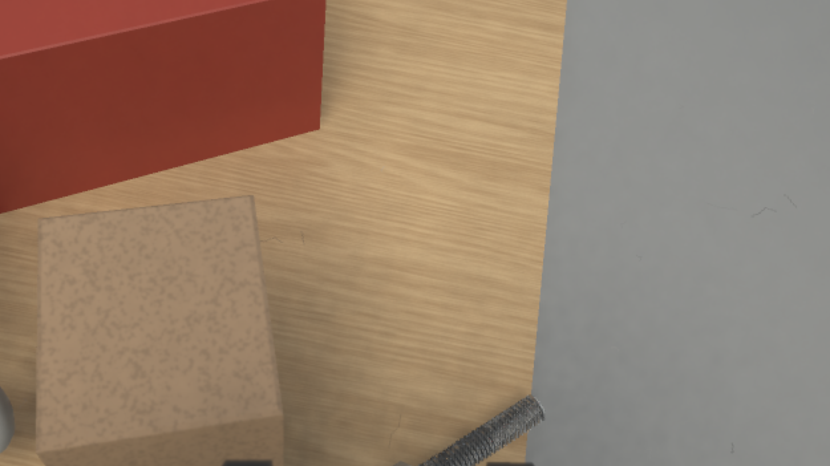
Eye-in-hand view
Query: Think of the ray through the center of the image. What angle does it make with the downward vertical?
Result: 31 degrees
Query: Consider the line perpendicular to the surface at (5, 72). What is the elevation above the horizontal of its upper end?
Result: 0 degrees
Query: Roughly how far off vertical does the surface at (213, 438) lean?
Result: 0 degrees
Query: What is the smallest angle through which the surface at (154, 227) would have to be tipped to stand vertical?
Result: 90 degrees
